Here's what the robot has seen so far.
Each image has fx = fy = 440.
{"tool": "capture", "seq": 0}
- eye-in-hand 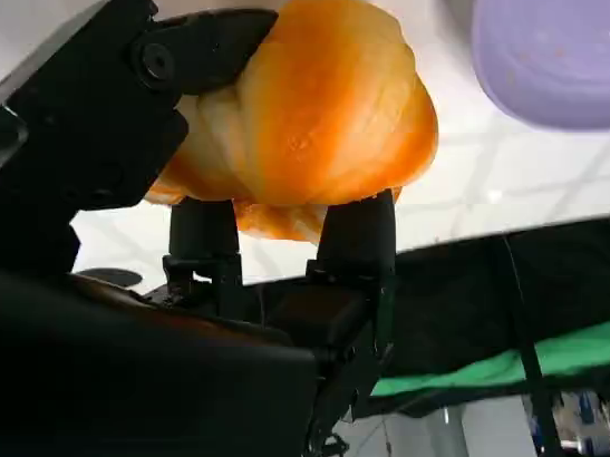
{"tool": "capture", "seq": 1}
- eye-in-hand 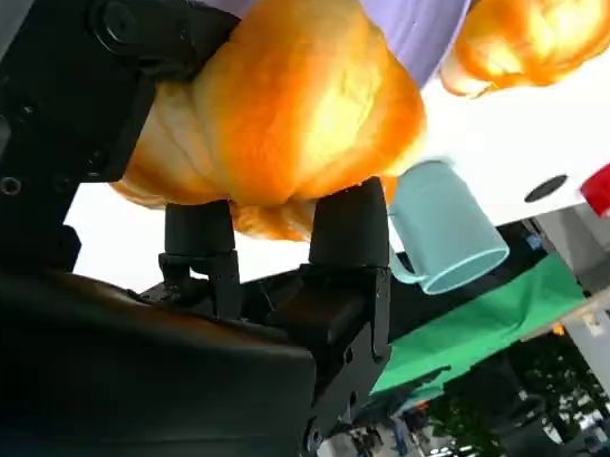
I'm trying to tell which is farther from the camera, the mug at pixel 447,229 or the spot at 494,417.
spot at 494,417
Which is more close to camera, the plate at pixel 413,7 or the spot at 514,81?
plate at pixel 413,7
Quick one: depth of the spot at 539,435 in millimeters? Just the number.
2242
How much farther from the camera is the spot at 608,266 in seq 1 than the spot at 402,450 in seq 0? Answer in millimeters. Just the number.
688
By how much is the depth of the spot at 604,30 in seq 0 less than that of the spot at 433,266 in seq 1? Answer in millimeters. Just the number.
168
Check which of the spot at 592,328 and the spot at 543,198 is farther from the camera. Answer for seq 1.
spot at 592,328
